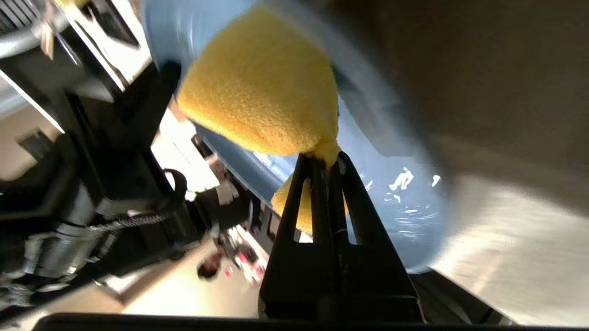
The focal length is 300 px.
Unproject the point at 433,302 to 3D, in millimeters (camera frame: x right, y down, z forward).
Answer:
(173, 173, 368)

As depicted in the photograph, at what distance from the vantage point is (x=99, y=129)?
0.646ft

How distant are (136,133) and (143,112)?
15 millimetres

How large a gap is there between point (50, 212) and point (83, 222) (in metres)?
0.021

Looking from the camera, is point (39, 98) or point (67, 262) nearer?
point (67, 262)

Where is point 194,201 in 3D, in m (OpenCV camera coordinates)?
(-0.161, 0.058, 0.472)

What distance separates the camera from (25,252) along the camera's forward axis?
216 millimetres

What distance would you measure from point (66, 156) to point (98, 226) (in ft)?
0.198

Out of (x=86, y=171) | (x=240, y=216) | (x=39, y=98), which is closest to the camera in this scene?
(x=86, y=171)

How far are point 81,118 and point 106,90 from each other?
42.72 inches

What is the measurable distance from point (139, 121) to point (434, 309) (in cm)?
38.0

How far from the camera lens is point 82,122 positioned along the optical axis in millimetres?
195

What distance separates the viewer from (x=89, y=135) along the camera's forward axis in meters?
0.195

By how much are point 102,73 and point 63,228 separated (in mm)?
1079

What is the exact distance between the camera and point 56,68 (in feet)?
3.208

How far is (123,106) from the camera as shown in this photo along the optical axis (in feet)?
0.659

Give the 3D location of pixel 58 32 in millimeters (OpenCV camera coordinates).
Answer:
(-749, -417, 926)

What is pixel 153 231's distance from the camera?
0.419 metres

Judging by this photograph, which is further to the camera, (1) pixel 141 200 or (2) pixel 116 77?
(2) pixel 116 77

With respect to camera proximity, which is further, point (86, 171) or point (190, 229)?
point (190, 229)

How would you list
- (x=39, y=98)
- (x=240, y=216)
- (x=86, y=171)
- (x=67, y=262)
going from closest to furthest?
(x=86, y=171) < (x=67, y=262) < (x=240, y=216) < (x=39, y=98)

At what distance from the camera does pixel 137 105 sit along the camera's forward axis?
201 mm

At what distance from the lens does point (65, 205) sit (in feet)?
0.671
